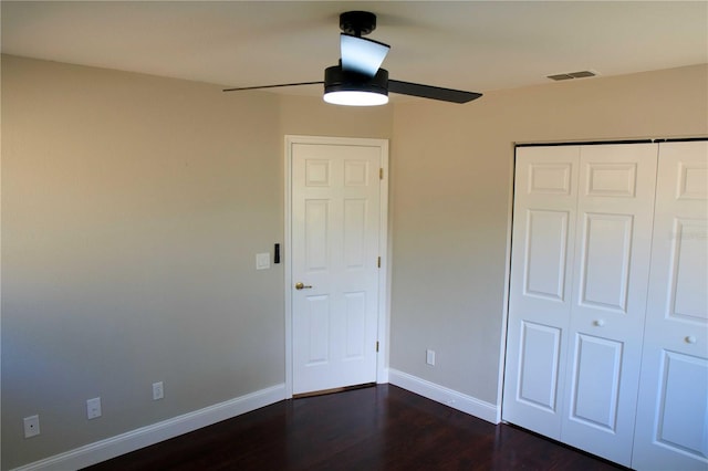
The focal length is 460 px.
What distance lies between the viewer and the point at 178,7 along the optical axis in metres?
1.70

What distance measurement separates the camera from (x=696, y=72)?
2475mm

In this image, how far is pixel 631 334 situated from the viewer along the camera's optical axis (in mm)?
2836

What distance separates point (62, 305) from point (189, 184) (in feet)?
3.41

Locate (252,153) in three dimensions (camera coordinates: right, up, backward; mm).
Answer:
(-738, 601, -3381)

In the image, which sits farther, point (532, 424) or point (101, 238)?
point (532, 424)

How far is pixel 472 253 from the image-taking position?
346 centimetres

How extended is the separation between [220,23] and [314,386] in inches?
114

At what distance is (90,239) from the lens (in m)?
2.72

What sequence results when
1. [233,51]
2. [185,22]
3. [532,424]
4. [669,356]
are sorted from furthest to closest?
[532,424] → [669,356] → [233,51] → [185,22]

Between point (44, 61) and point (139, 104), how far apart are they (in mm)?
512

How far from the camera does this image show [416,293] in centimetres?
385

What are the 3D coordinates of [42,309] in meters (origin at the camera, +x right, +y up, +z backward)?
(-1.75, -0.41, -2.60)

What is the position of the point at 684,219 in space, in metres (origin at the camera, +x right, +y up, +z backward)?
(1.86, 0.09, -2.61)

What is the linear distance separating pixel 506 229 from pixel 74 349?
2871mm

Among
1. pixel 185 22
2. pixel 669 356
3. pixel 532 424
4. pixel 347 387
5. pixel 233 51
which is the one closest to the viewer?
pixel 185 22

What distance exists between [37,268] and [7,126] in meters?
0.76

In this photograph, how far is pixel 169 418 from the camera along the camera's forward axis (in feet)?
10.4

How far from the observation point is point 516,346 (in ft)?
11.0

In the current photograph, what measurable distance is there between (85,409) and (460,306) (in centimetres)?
261

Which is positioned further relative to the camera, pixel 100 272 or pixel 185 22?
pixel 100 272

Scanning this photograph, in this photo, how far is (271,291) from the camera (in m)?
3.59

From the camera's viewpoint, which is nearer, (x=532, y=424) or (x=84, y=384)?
(x=84, y=384)
